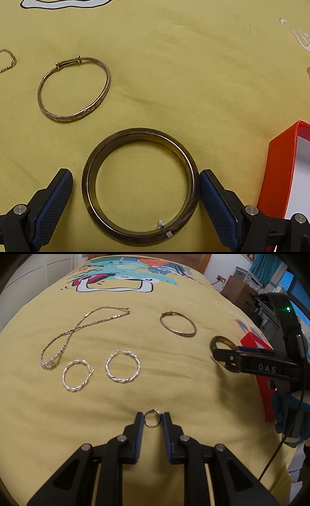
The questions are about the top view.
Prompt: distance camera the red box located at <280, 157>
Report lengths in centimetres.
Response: Looks like 10.5cm.

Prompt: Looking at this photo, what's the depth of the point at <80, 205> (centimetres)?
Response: 10.9cm, roughly.

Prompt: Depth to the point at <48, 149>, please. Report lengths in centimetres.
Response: Around 12.5cm.

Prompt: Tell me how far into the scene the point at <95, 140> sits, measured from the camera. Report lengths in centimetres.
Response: The camera is 13.0cm from the point at <95, 140>.

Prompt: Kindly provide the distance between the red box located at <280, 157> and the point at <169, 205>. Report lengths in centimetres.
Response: 8.0cm or so.

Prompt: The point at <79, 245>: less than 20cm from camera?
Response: yes

